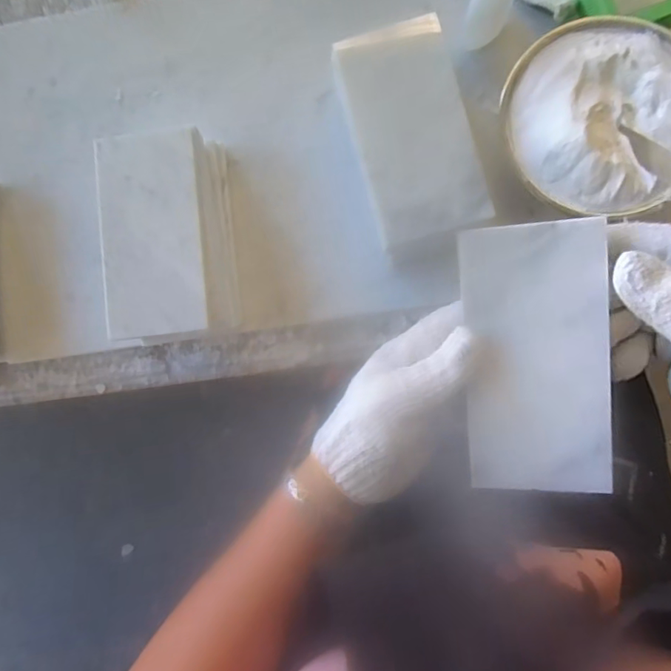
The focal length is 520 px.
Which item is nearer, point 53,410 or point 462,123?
point 462,123

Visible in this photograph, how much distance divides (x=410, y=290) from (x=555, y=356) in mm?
157

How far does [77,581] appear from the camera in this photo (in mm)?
1263

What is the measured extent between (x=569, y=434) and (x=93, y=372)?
14.96 inches

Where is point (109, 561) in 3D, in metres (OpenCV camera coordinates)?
(-0.565, 0.564, 1.293)

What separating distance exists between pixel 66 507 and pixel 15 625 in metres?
0.275

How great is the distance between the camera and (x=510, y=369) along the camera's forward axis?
29.5 cm

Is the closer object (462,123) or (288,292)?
(462,123)

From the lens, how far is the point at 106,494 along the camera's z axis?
50.94 inches

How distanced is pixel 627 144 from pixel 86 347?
457 mm

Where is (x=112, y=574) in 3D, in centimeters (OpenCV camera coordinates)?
(-53.2, 57.1, 123.5)

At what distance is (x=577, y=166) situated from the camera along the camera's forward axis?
362 millimetres

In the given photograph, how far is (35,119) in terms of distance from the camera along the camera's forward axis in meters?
0.458

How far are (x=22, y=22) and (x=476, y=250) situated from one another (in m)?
0.467

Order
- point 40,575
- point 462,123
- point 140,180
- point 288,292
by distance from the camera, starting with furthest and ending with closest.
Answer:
point 40,575 > point 288,292 > point 140,180 > point 462,123

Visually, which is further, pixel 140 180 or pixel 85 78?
pixel 85 78

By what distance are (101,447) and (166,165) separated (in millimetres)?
1095

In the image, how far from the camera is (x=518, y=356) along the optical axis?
0.962 feet

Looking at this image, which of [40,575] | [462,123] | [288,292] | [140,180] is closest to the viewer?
[462,123]

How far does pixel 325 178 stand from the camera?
1.435 feet

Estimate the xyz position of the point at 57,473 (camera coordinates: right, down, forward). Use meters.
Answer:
(-0.689, 0.340, 1.282)

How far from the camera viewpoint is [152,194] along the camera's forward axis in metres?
0.386

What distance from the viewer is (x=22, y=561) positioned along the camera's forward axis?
1.247 metres
